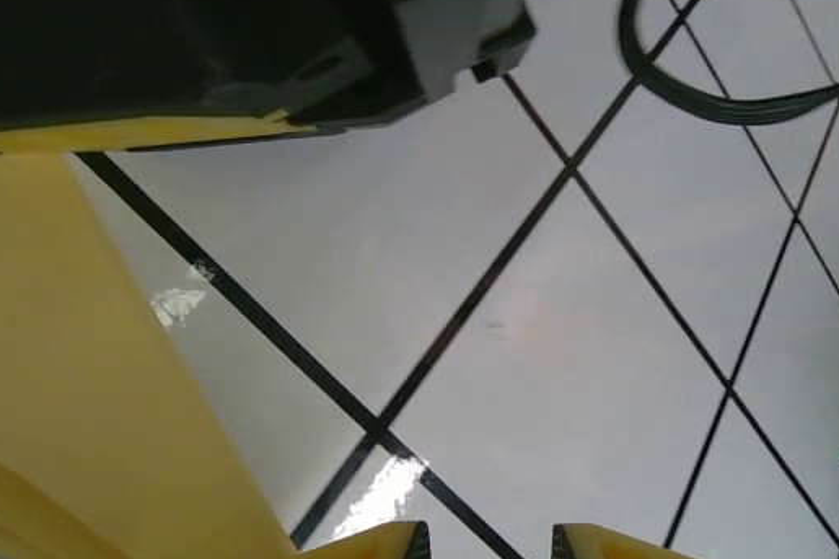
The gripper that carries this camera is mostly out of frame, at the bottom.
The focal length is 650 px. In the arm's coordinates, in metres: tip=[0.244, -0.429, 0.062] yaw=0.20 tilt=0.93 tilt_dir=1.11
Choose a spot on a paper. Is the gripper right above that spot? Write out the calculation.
Paper: at (79, 413)
Going straight down, the gripper lands at: (334, 527)
Gap right in the image ≈ -0.048 m
Gap up in the image ≈ 0.021 m
Image right, in the arm's axes = (cos(yaw), sin(yaw)) = (cos(0.20), sin(0.20)) = (0.980, 0.199)
Image up, in the arm's axes = (-sin(yaw), cos(yaw)) = (-0.199, 0.980)
Move = gap right × image right + gap up × image up = -0.048 × (0.980, 0.199) + 0.021 × (-0.199, 0.980) = (-0.051, 0.011) m
New position = tip + move = (0.244, -0.429) + (-0.051, 0.011) = (0.193, -0.418) m
Length of the move = √((-0.051)² + 0.011²) = 0.052 m
Lined up (within 0.02 m)? 0.052 ≥ 0.02, so no
